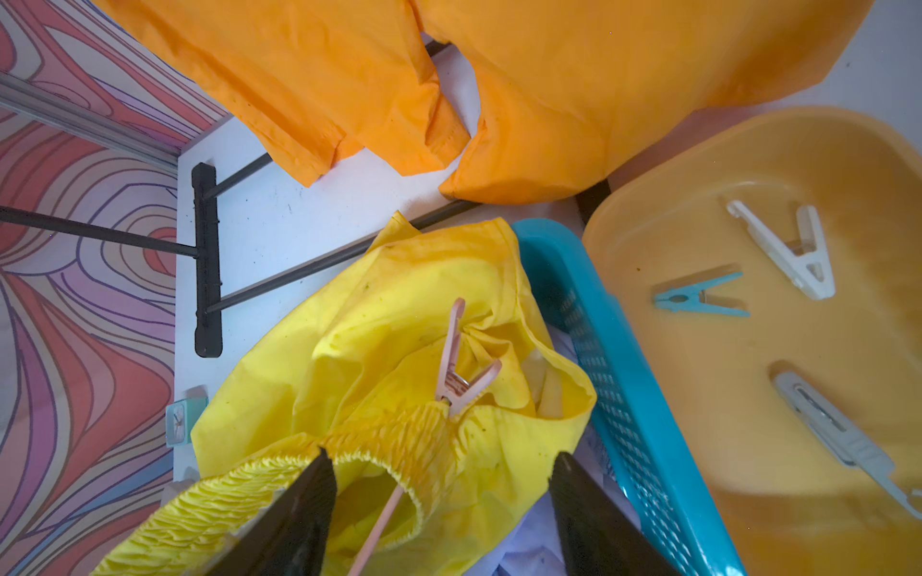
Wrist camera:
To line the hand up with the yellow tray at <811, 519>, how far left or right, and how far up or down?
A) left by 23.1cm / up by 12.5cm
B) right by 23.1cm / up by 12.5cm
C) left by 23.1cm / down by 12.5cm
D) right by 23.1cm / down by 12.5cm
D) right by 23.1cm / down by 12.5cm
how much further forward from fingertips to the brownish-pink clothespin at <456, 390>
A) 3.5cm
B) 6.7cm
B) 6.7cm
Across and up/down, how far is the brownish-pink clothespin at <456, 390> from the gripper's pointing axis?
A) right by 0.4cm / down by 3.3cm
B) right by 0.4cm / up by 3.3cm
A) right by 0.4cm / down by 3.3cm
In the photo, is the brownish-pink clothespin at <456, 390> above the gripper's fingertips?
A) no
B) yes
B) yes
